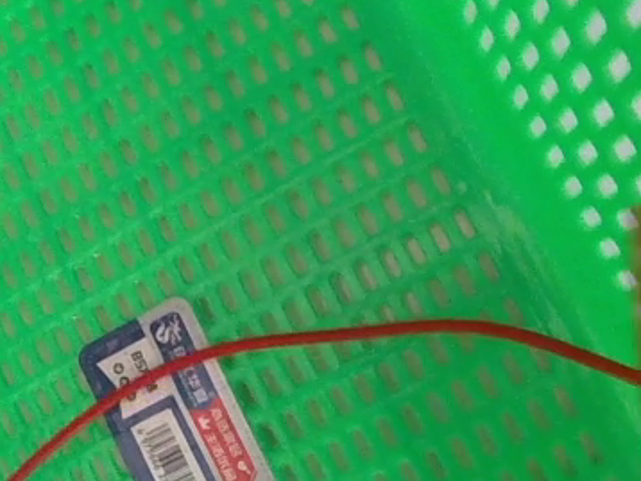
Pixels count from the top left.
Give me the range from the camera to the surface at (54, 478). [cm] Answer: About 18.1 centimeters.
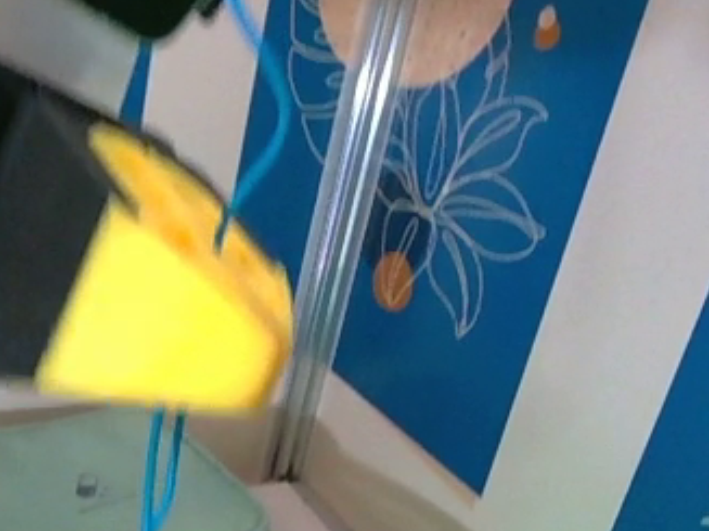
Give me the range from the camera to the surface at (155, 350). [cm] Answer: About 14.3 centimeters.
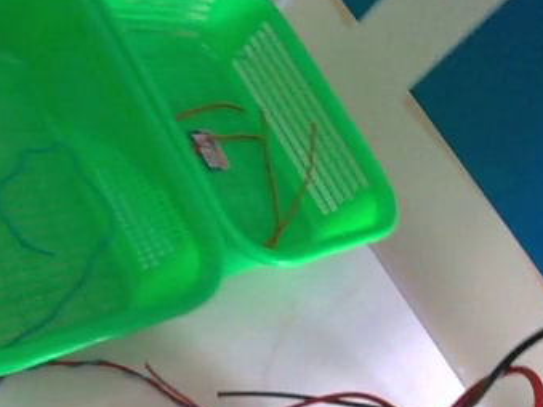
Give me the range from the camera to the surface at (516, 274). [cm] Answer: About 78.4 centimeters.
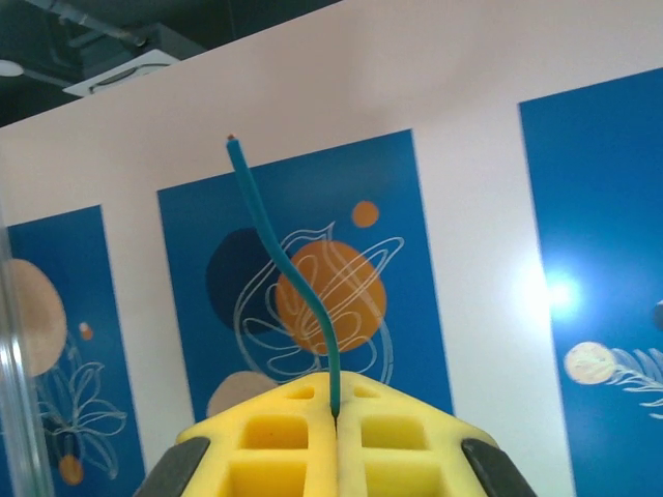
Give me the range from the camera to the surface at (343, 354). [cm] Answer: About 56.5 centimeters.
